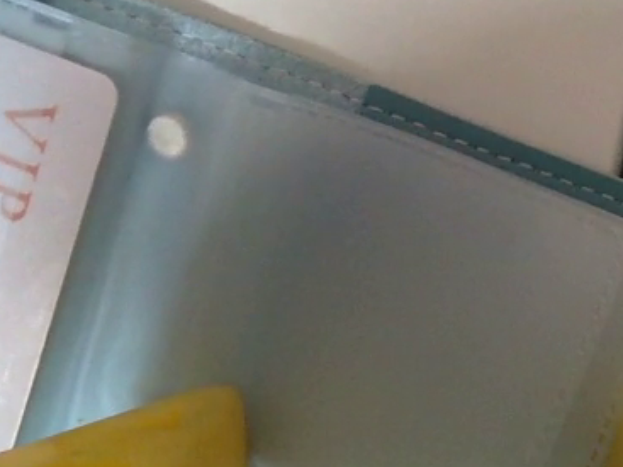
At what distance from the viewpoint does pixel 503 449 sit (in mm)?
88

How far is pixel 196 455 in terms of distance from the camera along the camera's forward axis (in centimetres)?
8.0

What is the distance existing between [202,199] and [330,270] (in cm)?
2.0

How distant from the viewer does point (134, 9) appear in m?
0.088

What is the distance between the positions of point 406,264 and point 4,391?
2.33 inches

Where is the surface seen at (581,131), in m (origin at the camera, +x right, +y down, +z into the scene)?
(0.036, -0.014, 0.086)

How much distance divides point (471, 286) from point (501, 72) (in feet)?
0.094

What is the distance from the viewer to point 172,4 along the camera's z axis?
0.091 metres

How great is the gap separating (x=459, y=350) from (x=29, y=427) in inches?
2.42

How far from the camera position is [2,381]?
10.1cm

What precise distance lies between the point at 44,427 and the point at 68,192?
0.112 ft

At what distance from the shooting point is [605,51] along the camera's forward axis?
0.083 m

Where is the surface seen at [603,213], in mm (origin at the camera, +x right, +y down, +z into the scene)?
(38, -2, 83)

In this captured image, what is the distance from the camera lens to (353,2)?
8.7cm

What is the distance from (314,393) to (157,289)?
0.026 metres

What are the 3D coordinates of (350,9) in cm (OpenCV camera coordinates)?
(0.5, -3.0, 8.7)

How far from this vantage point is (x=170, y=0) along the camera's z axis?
0.299ft

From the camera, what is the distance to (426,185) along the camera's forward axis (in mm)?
87
